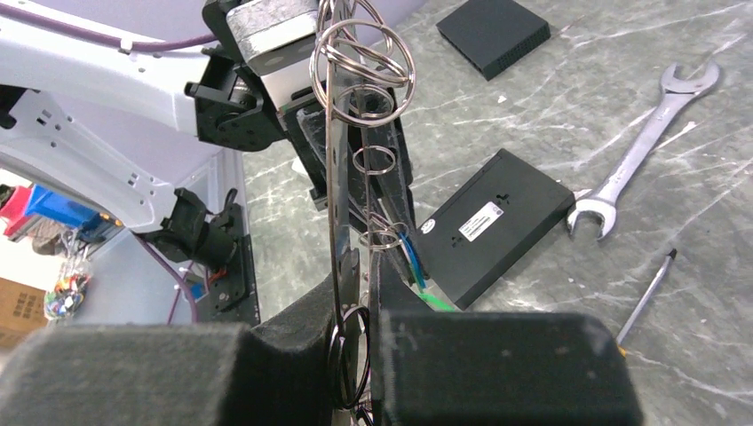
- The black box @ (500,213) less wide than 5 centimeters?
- nope
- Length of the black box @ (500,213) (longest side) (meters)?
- Approximately 0.157 meters.
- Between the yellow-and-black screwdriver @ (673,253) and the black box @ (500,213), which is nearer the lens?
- It's the yellow-and-black screwdriver.
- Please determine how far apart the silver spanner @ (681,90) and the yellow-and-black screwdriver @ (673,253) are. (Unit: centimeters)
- 17.6 centimeters
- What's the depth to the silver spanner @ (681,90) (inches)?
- 15.0 inches.
